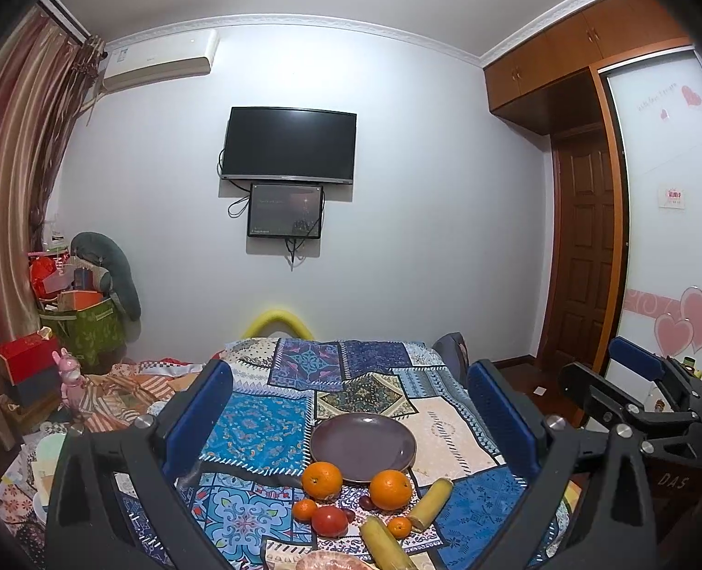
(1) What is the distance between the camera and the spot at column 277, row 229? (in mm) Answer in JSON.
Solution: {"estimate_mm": 1427}
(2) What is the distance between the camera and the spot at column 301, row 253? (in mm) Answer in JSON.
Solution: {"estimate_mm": 1551}
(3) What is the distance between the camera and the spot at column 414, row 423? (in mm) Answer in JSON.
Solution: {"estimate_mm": 553}
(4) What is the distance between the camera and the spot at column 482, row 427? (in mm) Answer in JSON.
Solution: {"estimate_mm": 522}
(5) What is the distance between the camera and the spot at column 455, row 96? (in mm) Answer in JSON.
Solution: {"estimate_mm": 1601}
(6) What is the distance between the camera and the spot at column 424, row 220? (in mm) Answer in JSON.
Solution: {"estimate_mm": 1683}
